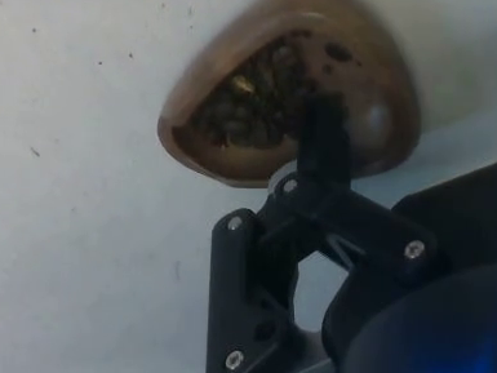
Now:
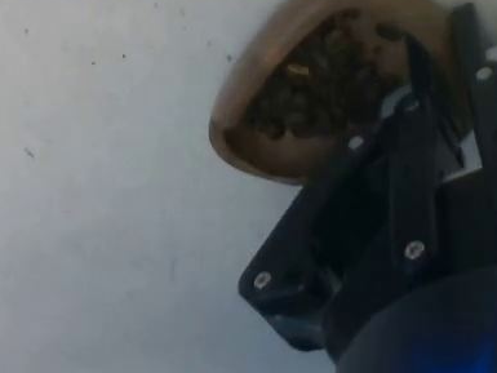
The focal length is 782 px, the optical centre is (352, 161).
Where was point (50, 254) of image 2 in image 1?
[55, 254]
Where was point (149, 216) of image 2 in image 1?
[153, 216]
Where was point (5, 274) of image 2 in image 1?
[9, 274]
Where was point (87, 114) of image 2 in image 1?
[92, 113]
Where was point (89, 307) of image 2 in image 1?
[93, 308]
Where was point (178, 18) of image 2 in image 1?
[185, 18]
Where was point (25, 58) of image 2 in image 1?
[31, 58]
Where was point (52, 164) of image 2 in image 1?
[57, 164]
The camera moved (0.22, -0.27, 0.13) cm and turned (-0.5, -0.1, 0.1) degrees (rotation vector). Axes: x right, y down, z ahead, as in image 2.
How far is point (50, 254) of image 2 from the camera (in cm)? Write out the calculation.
In image 1: (55, 254)
Lens distortion: small
With the camera's turn undone = (55, 254) rotated by (0.5, 0.1, -0.1) degrees = (57, 248)
Parallax in x = 57 - 50 = 7 px, too small to triangulate
Depth: about 36.3 cm
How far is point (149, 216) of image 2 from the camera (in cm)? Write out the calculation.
In image 1: (153, 216)
Lens distortion: small
With the camera's turn undone = (153, 216) rotated by (0.5, 0.1, -0.1) degrees = (155, 209)
Parallax in y = 209 - 216 = -7 px, too small to triangulate
Depth: about 34.1 cm
